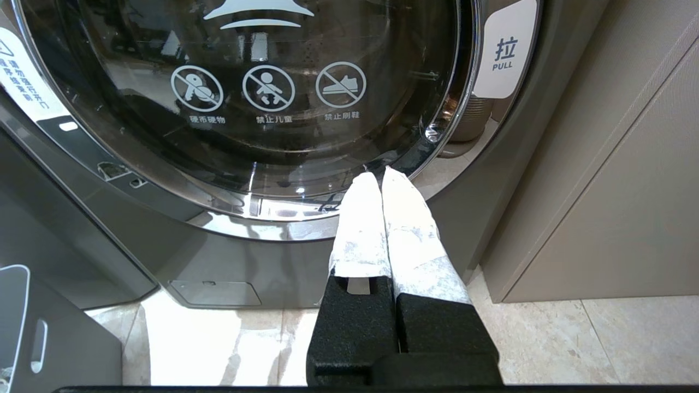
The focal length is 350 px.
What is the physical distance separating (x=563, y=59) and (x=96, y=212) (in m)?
0.65

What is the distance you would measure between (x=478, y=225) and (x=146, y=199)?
504 mm

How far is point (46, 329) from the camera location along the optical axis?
527 mm

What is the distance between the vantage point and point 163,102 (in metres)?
0.39

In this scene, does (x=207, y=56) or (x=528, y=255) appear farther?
(x=528, y=255)

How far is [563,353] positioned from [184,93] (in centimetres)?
83.0

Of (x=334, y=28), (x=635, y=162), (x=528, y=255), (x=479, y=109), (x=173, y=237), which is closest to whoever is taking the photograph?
(x=334, y=28)

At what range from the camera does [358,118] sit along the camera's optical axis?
16.29 inches

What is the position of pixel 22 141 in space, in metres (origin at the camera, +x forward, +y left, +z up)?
(0.426, 0.394, 0.064)

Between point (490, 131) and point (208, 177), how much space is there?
364 millimetres

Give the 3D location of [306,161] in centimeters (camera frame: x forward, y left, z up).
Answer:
(46.1, 5.7, 4.4)

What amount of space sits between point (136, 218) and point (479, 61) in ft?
1.68

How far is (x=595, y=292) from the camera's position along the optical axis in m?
0.76

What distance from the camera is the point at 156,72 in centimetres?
36.0

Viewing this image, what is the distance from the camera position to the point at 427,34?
13.76 inches

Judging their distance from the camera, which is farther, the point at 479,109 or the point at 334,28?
the point at 479,109

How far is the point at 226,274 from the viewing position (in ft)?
2.18

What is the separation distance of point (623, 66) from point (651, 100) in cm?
4.8

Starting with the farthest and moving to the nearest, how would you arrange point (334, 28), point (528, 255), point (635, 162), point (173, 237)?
point (528, 255), point (173, 237), point (635, 162), point (334, 28)

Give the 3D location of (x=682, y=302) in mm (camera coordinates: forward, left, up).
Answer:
(785, -738, -240)

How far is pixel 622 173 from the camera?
0.47 metres

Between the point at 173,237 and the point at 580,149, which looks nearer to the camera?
the point at 580,149

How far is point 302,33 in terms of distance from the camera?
0.34 metres
